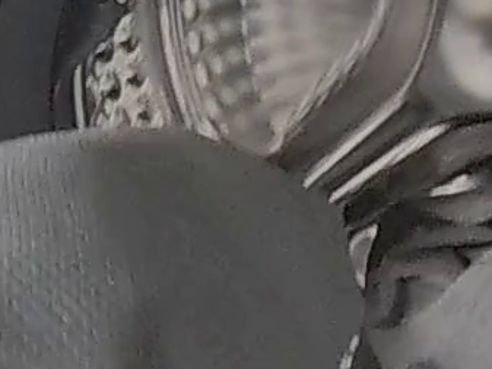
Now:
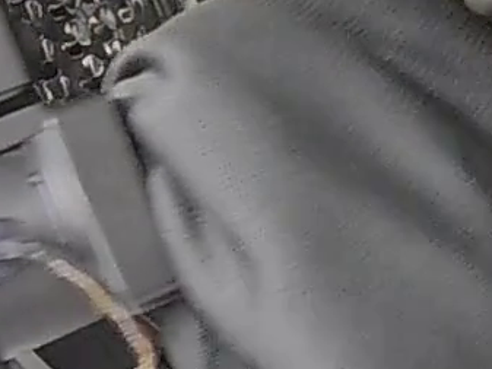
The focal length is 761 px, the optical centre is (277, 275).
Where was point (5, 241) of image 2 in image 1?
moved
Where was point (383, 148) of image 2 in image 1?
moved
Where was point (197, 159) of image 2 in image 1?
moved
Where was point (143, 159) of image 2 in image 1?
moved
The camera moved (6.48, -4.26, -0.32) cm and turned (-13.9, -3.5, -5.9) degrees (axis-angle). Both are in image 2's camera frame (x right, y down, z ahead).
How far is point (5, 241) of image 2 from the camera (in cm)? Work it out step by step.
Same point in image 1: it moved, so can't triangulate
Estimated depth ≈ 17.8 cm
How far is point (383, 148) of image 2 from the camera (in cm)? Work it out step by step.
Same point in image 1: it moved, so can't triangulate
Estimated depth ≈ 17.1 cm
